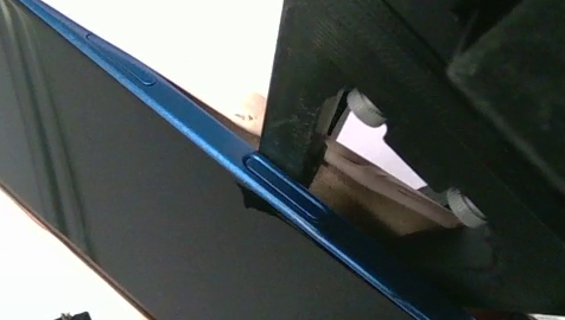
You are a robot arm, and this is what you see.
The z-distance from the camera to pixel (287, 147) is 8.8 centimetres.
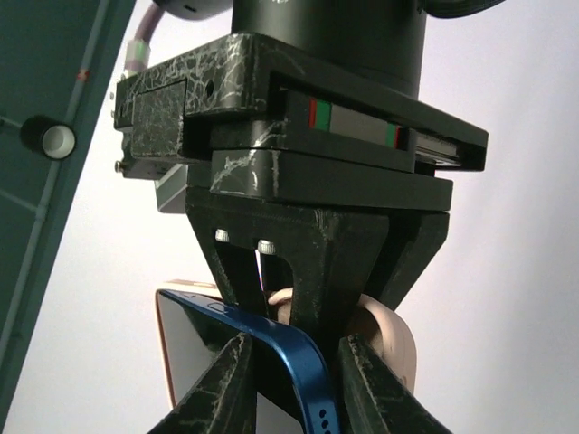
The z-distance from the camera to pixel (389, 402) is 6.0 centimetres.
